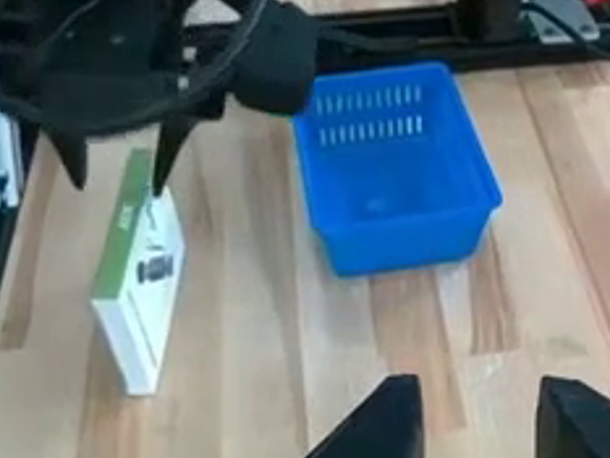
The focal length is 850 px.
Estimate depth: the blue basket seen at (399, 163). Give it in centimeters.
61.6 cm
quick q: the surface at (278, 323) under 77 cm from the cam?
Yes
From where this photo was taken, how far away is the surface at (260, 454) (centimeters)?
45.7 cm
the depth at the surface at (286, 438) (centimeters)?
46.1 cm
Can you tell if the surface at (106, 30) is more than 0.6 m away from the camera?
No
